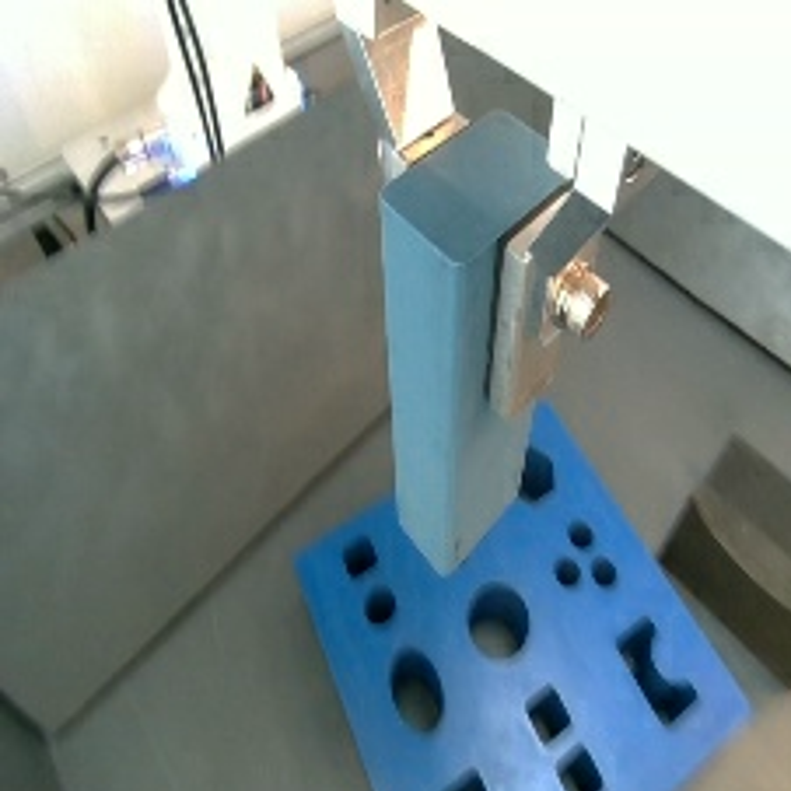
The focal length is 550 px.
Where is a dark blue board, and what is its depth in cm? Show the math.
Pixel: (589, 694)
Endpoints: (365, 763), (665, 583)
Span in the image = sqrt((665 - 365)^2 + (763 - 583)^2) = 350 px
Actual span ≈ 22.4 cm
Distance from the camera = focal length * actual span / span in the image = 550 * 22.4 / 350 = 35.2 cm
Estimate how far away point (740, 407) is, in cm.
52.4
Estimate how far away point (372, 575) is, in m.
0.389
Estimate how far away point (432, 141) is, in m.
0.135
